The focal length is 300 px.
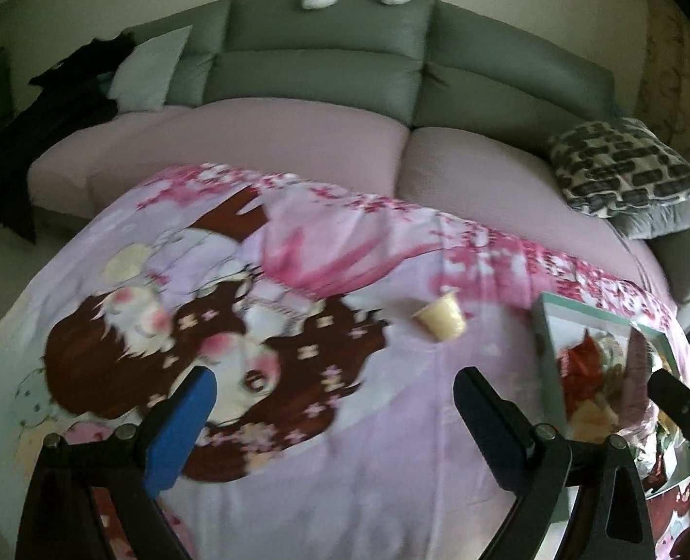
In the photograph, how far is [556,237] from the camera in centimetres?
40.4

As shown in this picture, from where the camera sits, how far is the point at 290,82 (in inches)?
31.81

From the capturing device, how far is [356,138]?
23.83 inches

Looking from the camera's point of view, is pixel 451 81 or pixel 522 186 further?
pixel 451 81

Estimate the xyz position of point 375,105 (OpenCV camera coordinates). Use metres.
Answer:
(0.101, -0.549, 0.818)

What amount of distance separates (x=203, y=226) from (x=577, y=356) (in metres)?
0.41

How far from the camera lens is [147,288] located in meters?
0.24

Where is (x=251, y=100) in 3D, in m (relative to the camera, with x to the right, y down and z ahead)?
(-0.291, -0.574, 0.792)

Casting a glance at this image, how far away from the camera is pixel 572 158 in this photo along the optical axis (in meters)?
0.49

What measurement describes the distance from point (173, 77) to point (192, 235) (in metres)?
1.05

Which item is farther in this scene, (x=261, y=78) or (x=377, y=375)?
(x=261, y=78)

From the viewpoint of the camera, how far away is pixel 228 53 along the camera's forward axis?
83.7cm

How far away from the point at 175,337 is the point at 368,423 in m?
0.17

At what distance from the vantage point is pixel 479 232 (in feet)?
1.24

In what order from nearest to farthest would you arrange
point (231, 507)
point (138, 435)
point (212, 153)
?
point (138, 435) → point (231, 507) → point (212, 153)

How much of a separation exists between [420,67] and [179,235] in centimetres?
92.2

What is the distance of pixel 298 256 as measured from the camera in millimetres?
295
